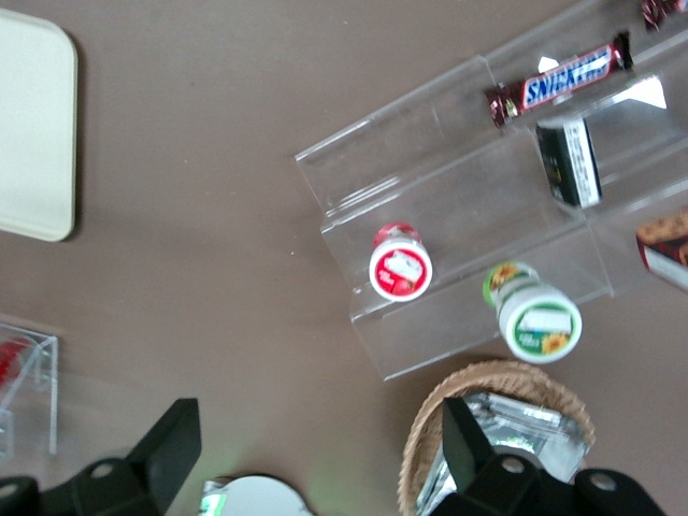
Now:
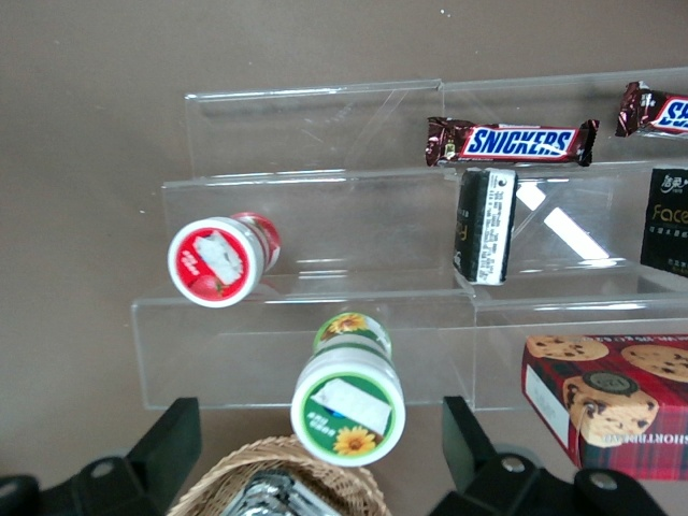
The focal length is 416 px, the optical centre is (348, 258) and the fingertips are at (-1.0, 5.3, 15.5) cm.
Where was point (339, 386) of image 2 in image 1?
[532, 314]
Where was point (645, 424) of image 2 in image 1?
out of view
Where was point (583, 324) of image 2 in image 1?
[674, 198]
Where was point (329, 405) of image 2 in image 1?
[530, 328]
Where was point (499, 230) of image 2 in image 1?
[585, 163]
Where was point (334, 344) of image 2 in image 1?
[511, 290]
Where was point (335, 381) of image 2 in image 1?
[529, 312]
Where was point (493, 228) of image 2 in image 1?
[580, 164]
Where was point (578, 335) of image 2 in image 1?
[675, 211]
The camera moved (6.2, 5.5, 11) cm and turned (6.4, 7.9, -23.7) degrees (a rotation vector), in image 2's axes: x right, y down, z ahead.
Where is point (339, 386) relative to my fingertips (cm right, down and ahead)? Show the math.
Match in image 1: (532, 314)
Lens distortion: small
Without the rotation = (532, 314) rotated by (-6.4, -7.9, 23.7) degrees = (427, 415)
Shift in x = 427 - 339 = 88 px
Pixels from centre = 427 - 348 = 79 px
Depth = (focal length * move right - pixels from centre * move ahead) / shift = (416 * 6.2 - 79 * 11) / 88 = (2579.2 - 869) / 88 = 1710.2 / 88 = 19.4 cm
Right of the camera = (x - centre x) * depth / focal length = (339 - 348) * 19.4 / 416 = -0.4 cm
Down from the camera = (y - centre y) * depth / focal length = (386 - 258) * 19.4 / 416 = 6.0 cm
From the fingertips = (right, down, depth) - fingertips = (-0.4, 6.0, 19.4) - (-1.0, 5.3, 15.5) = (0.6, 0.7, 3.9) cm
Is that point where the fingertips would close? no
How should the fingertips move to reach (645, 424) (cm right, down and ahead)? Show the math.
Match in image 1: out of view, so can't triangulate
Depth by eye ~ 19.1 cm
Right of the camera ~ 13.8 cm
Down from the camera ~ 7.7 cm
From the fingertips = (right, down, depth) - fingertips = (13.8, 7.7, 19.1) - (-1.0, 5.3, 15.5) = (14.8, 2.4, 3.6) cm
Is that point where the fingertips would close? no
